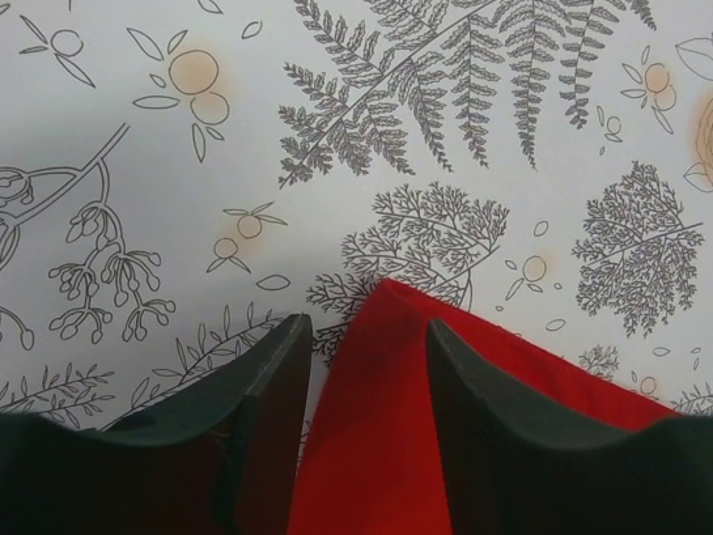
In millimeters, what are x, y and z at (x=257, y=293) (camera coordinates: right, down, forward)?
(-29, 8, 149)

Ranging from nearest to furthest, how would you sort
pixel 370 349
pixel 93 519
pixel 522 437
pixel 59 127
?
pixel 93 519 < pixel 522 437 < pixel 59 127 < pixel 370 349

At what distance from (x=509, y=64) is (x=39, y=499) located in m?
0.164

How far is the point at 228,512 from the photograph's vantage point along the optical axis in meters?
0.068

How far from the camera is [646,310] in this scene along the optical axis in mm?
189

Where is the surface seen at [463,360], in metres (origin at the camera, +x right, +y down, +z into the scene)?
(0.022, 0.019, 0.106)

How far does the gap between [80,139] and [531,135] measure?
133 mm

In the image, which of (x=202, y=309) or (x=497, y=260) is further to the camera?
(x=497, y=260)

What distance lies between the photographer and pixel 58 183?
0.430 ft

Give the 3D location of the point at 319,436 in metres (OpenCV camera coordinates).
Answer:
(-0.011, 0.052, 0.158)

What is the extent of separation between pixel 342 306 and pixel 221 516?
9.3cm

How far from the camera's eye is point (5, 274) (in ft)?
0.429

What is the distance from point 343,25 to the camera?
0.145 m

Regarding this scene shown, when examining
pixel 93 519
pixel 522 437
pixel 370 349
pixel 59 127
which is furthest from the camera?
pixel 370 349

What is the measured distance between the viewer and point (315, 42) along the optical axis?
0.471 feet

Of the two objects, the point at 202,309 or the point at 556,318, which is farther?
the point at 556,318

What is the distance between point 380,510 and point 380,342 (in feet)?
0.187

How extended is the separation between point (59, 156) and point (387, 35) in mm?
95

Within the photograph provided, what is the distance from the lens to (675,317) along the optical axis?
0.634 ft

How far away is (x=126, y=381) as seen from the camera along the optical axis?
0.142 meters

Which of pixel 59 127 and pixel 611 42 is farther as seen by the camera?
pixel 611 42

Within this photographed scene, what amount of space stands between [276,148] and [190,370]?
67 millimetres

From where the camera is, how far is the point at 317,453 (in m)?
0.159
